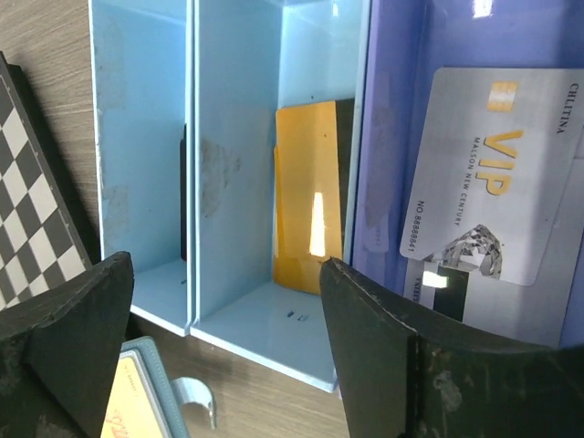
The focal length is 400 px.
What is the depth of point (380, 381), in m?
0.090
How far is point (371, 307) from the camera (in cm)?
9.5
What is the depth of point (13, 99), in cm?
35.9
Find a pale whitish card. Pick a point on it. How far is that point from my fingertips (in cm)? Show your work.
Where the fingertips would meet: at (225, 264), depth ≈ 14.9 cm
Pale whitish card: at (506, 113), depth ≈ 15.8 cm
Forward = object depth - fingertip depth = 15.8 - 14.9 = 0.9 cm
Right of the fingertips ≈ 11.3 cm
Down from the fingertips ≈ -6.0 cm
Distance = sqrt(forward^2 + right^2 + down^2) = sqrt(0.9^2 + 11.3^2 + (-6.0)^2) = 12.8 cm
